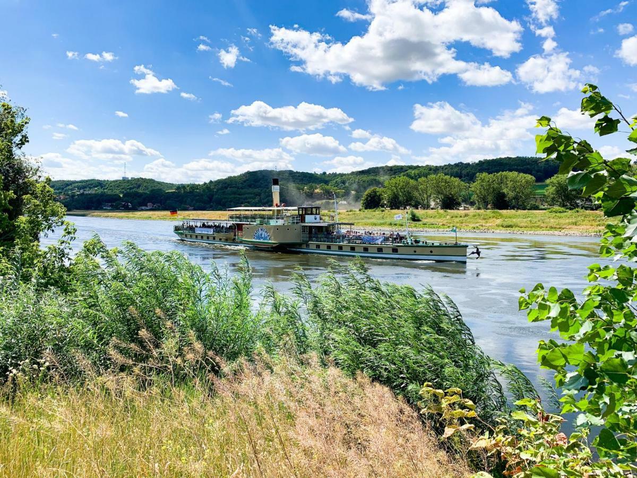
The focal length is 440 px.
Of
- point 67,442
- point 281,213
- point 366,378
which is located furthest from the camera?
point 281,213

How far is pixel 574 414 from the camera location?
9.98 m

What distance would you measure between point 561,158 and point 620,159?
279 millimetres

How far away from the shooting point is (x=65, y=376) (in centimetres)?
700

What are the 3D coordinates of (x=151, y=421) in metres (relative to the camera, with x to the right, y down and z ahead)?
(-2.03, 2.21, 5.29)

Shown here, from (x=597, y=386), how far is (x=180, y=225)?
8037cm

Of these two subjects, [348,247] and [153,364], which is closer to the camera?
[153,364]

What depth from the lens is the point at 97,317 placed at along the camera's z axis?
27.5 ft

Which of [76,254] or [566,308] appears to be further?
[76,254]

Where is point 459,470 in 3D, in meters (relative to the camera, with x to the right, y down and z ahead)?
(1.64, 2.69, 5.08)

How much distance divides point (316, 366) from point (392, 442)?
339 cm

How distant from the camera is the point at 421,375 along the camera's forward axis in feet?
25.7

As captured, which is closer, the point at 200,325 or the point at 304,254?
the point at 200,325

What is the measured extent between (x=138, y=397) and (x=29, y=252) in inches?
318

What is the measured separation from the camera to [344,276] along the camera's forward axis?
12.0 meters

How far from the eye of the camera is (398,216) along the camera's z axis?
38688 millimetres

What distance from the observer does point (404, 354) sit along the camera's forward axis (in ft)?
26.6

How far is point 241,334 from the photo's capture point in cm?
918

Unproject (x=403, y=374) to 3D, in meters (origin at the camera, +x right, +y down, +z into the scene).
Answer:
(1.53, 2.43, 7.84)

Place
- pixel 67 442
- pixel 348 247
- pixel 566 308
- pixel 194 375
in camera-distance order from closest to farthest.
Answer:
1. pixel 566 308
2. pixel 67 442
3. pixel 194 375
4. pixel 348 247

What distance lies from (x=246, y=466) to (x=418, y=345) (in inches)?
187

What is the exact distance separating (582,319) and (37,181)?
17586 mm

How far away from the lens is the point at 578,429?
293cm
